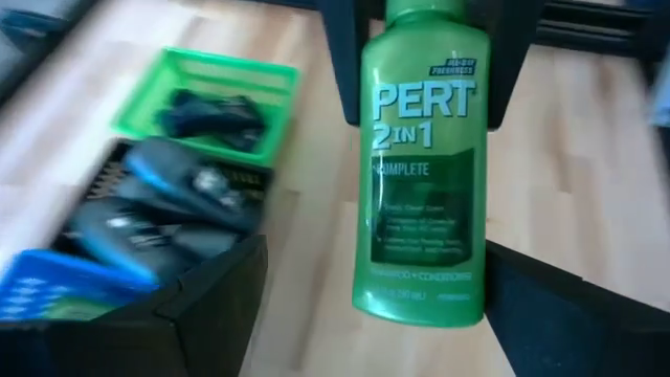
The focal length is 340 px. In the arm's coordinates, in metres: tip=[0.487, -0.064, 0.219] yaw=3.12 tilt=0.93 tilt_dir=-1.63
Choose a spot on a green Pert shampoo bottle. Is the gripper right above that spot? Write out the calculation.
Green Pert shampoo bottle: at (424, 74)
Spot straight below the gripper: (369, 250)
Error right in the image: about 0.010 m
Error up in the image: about 0.026 m
Image right, in the arm's axes = (cos(yaw), sin(yaw)) = (cos(3.12), sin(3.12)) = (-1.000, 0.022)
Image up, in the arm's axes = (-sin(yaw), cos(yaw)) = (-0.022, -1.000)
Move = error right * image right + error up * image up = 0.010 * (-1.000, 0.022) + 0.026 * (-0.022, -1.000) = (-0.011, -0.026) m
New position = tip + move = (0.487, -0.064) + (-0.011, -0.026) = (0.476, -0.090) m
Length of the move = sqrt((-0.011)^2 + (-0.026)^2) = 0.028 m
Lined up (within 0.02 m)? 0.028 >= 0.02, so no
